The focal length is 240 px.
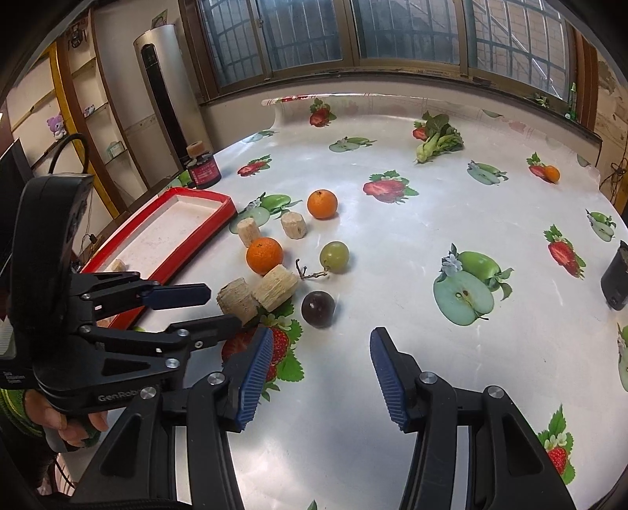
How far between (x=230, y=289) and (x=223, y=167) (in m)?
0.40

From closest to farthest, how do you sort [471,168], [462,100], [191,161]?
[471,168] → [191,161] → [462,100]

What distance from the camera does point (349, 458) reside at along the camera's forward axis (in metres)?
0.12

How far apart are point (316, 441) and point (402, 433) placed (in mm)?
57

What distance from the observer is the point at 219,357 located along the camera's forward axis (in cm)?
18.3

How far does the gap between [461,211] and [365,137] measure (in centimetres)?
30.4

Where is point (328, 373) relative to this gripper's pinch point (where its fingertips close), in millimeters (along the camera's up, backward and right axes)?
(-39, -35, 5)

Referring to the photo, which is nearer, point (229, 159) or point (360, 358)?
point (360, 358)

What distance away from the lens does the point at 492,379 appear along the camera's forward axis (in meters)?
0.13

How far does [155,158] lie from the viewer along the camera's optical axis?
64.87 inches

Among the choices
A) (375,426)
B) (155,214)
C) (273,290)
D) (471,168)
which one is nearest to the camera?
(375,426)

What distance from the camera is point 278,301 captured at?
0.642 ft

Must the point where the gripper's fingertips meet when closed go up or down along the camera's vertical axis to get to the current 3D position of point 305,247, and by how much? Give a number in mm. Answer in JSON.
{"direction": "up", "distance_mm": 60}

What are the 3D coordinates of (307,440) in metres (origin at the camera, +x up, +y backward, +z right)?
(-0.115, -0.133, -0.008)

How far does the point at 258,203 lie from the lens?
1.091 feet

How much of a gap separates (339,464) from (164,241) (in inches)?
14.16

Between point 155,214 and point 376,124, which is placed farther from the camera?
point 376,124

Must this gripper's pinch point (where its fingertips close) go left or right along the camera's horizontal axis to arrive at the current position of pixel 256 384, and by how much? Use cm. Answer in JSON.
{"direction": "left", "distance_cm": 2.7}

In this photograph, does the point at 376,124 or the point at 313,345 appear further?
the point at 376,124

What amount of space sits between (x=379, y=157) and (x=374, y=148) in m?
0.05

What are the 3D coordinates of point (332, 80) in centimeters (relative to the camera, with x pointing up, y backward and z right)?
(107.2, -105.6, 7.0)

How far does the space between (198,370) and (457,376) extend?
0.21m

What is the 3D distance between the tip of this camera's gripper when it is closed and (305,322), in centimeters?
6.8

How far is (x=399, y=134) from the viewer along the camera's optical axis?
17.37 inches

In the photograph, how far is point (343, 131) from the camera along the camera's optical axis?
49.3cm

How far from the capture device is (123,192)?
1.53m

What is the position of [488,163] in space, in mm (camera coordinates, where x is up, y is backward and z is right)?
(199, -337, 314)
